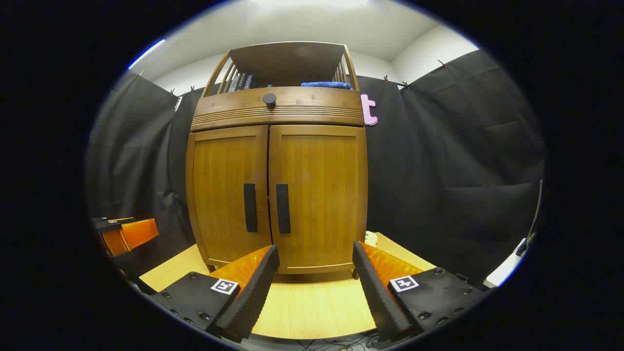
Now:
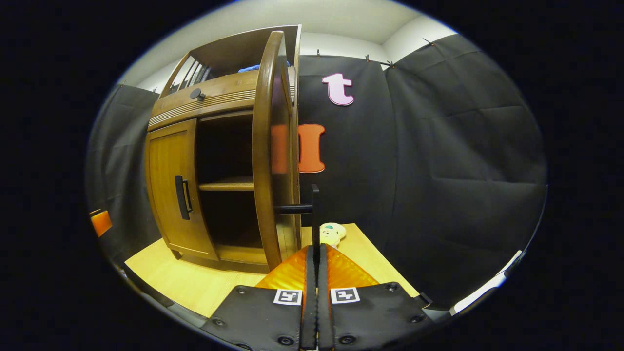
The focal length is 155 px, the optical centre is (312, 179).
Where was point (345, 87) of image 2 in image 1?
[370, 107]
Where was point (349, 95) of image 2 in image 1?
[374, 115]
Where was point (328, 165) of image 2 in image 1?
hidden
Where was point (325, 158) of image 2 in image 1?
hidden
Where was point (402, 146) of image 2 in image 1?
[419, 162]
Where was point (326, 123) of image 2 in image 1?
hidden
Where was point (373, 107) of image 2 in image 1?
[393, 127]
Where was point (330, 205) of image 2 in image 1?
hidden
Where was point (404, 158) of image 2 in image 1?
[421, 172]
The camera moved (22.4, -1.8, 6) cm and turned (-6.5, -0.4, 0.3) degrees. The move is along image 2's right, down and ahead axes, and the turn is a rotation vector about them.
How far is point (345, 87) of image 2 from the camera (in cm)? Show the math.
In image 1: (370, 107)
Lens distortion: too large to triangulate
Estimated depth ≈ 92.3 cm
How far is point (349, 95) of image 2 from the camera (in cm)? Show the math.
In image 1: (374, 115)
Lens distortion: too large to triangulate
Estimated depth ≈ 93.5 cm
